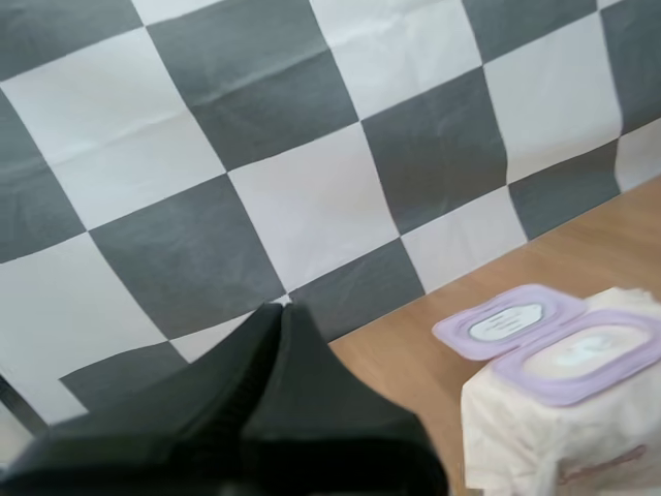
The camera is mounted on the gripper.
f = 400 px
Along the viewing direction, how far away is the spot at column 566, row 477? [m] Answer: 0.229 metres.
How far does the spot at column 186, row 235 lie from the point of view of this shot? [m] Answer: 0.439 metres.
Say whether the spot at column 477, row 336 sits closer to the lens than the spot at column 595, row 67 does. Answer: Yes.
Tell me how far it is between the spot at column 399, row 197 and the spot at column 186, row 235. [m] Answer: 0.248 metres.
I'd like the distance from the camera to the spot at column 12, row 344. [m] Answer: 0.434 metres.
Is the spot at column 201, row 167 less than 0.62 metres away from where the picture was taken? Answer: Yes.
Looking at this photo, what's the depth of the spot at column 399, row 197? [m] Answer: 0.485 metres.
